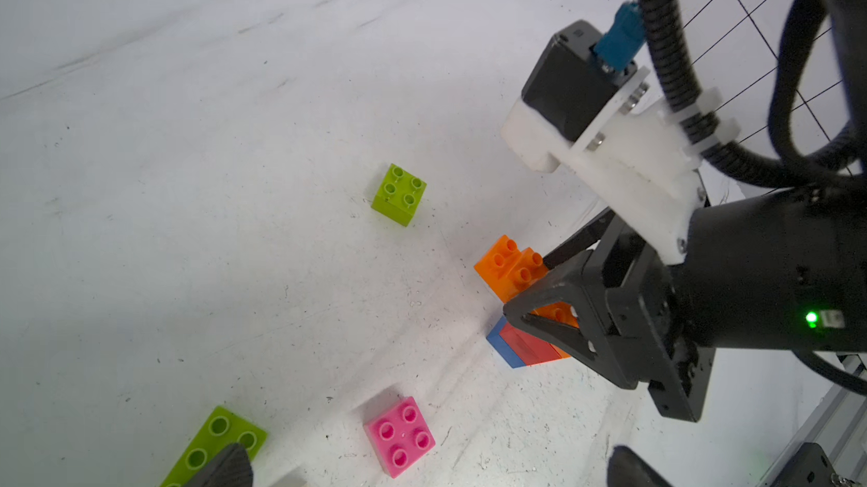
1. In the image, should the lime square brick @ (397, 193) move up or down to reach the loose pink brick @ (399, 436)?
Down
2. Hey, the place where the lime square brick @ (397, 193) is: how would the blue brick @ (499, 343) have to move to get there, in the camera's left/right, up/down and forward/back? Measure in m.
Left 0.075 meters, up 0.104 meters, back 0.002 meters
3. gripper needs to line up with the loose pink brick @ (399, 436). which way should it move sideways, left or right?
Left
